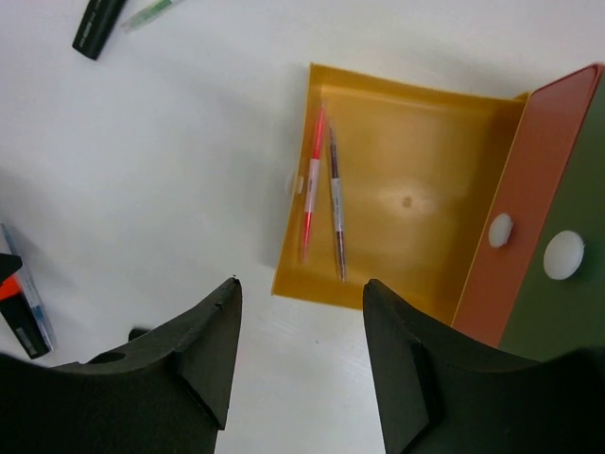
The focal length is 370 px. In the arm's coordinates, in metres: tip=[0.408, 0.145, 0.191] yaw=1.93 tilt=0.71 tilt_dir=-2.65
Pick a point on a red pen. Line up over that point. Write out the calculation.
Red pen: pixel (314, 167)
Going straight down, the gripper lands at: (329, 221)
Error right in the image ~ -0.013 m
Error up in the image ~ 0.050 m
Image right, in the arm's axes = (cos(yaw), sin(yaw)) = (cos(1.93), sin(1.93)) = (-0.352, 0.936)
Image up, in the arm's axes = (-sin(yaw), cos(yaw)) = (-0.936, -0.352)
Move = error right * image right + error up * image up = -0.013 * (-0.352, 0.936) + 0.050 * (-0.936, -0.352) = (-0.042, -0.030) m
New position = tip + move = (0.408, 0.145) + (-0.042, -0.030) = (0.366, 0.115) m
Length of the move = sqrt((-0.042)**2 + (-0.030)**2) = 0.052 m
Lined up already (within 0.02 m)? 0.052 >= 0.02, so no
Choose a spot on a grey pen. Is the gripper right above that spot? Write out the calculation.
Grey pen: pixel (335, 182)
Going straight down, the gripper lands at: (329, 221)
Error right in the image ~ 0.006 m
Error up in the image ~ 0.037 m
Image right, in the arm's axes = (cos(yaw), sin(yaw)) = (cos(1.93), sin(1.93)) = (-0.352, 0.936)
Image up, in the arm's axes = (-sin(yaw), cos(yaw)) = (-0.936, -0.352)
Move = error right * image right + error up * image up = 0.006 * (-0.352, 0.936) + 0.037 * (-0.936, -0.352) = (-0.037, -0.007) m
New position = tip + move = (0.408, 0.145) + (-0.037, -0.007) = (0.371, 0.138) m
Length of the move = sqrt((-0.037)**2 + (-0.007)**2) = 0.038 m
Lined up (within 0.02 m)? 0.038 >= 0.02, so no
